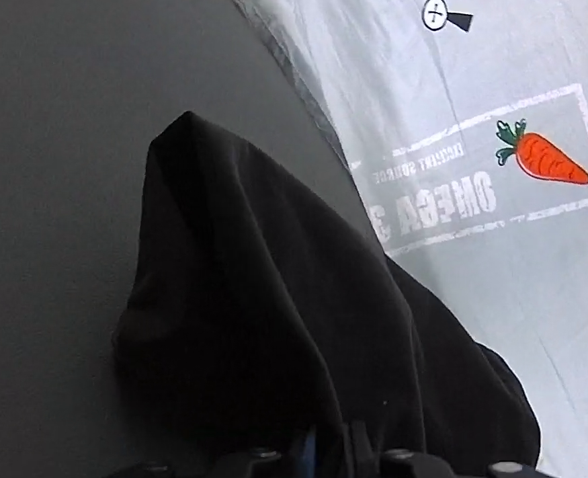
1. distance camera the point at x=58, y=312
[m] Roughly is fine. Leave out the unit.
0.18
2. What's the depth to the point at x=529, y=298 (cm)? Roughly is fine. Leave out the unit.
34
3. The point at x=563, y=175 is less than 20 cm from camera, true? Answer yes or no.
No.
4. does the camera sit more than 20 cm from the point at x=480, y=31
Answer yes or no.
Yes.
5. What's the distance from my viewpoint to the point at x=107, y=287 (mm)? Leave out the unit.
201
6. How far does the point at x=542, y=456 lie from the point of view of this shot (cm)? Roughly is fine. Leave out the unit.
36
